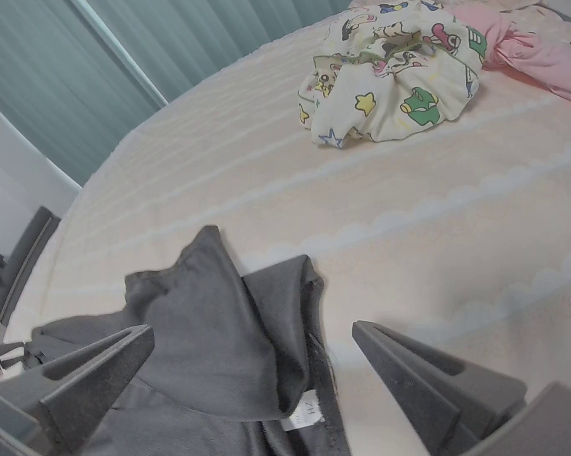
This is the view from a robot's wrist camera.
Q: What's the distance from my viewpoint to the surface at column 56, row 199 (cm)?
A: 147.3
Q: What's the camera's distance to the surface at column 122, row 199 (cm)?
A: 41.0
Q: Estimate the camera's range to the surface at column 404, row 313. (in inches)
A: 4.7
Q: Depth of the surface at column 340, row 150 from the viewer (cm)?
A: 21.3
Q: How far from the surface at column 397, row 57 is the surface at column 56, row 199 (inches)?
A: 109.5
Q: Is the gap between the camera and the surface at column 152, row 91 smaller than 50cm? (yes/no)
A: No
